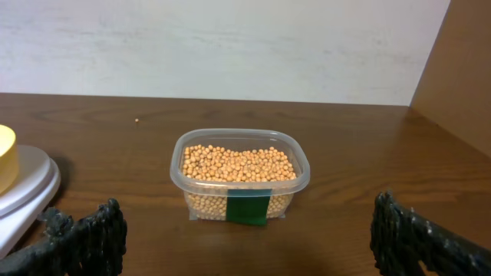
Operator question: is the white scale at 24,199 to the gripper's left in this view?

yep

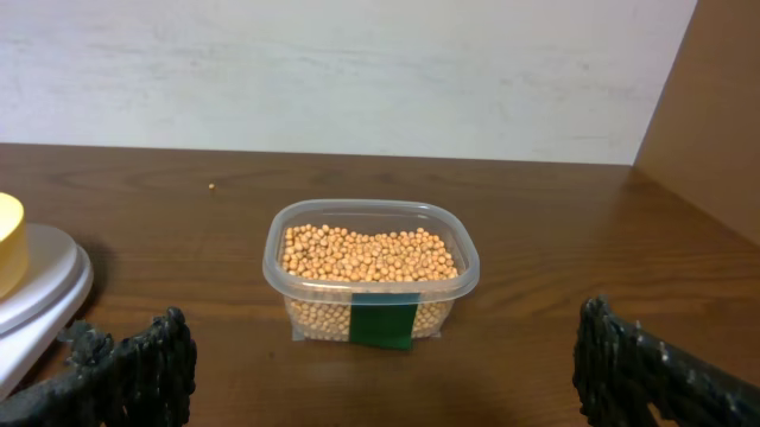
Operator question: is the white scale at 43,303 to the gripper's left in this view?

yep

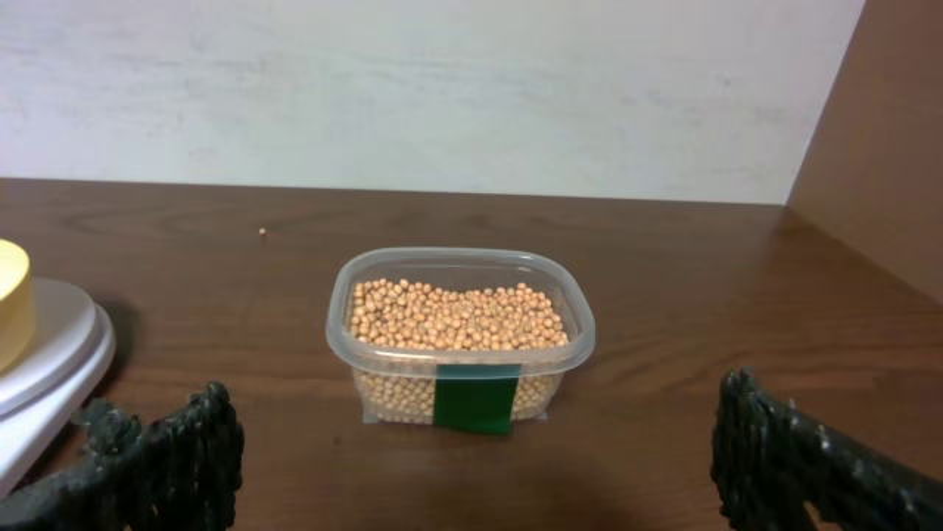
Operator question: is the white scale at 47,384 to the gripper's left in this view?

yep

